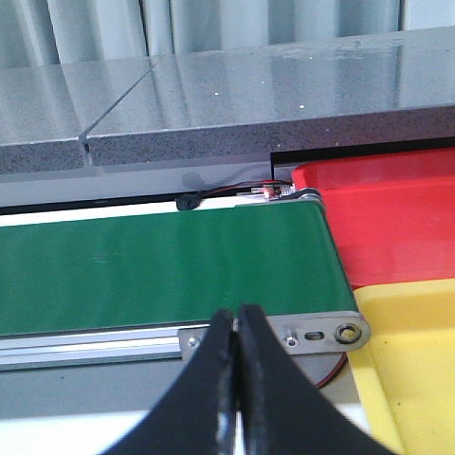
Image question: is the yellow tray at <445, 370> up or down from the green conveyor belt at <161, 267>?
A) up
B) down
B) down
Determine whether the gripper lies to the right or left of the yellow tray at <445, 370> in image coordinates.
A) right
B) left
B) left
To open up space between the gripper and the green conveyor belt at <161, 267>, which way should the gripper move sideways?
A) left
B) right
B) right
